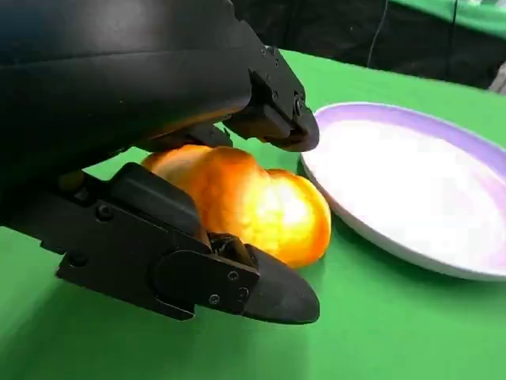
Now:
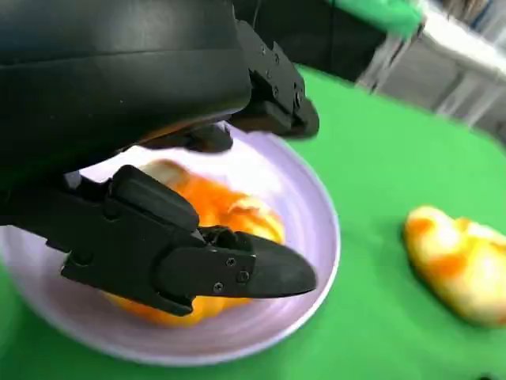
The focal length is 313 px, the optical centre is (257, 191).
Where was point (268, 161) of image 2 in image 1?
[460, 151]
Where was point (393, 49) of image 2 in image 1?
out of view
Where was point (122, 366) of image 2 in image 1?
[415, 285]
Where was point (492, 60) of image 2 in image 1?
out of view
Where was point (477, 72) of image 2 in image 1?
out of view
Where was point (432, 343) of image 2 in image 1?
out of view
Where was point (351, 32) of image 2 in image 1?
[472, 50]
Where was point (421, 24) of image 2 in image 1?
out of view
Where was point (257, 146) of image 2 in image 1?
[447, 139]
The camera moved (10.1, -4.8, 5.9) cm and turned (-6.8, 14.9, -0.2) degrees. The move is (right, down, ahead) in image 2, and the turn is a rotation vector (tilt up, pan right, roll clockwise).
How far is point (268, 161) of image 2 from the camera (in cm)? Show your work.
Same point in image 1: (460, 151)
Lens distortion: small
Corrected for the turn = (460, 151) rotated by (6.8, -14.9, 0.2) degrees = (362, 120)
Parallax in x = 362 - 268 = 94 px
Pixels from centre = 362 - 257 = 105 px
Depth = (focal length * move right - pixels from centre * move ahead) / parallax = (313 * 10.1 - 105 * 5.9) / 94 = (3161.3 - 619.5) / 94 = 2541.8 / 94 = 27.0 cm
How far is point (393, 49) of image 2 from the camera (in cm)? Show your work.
Same point in image 1: out of view, so can't triangulate
Depth: about 90.4 cm
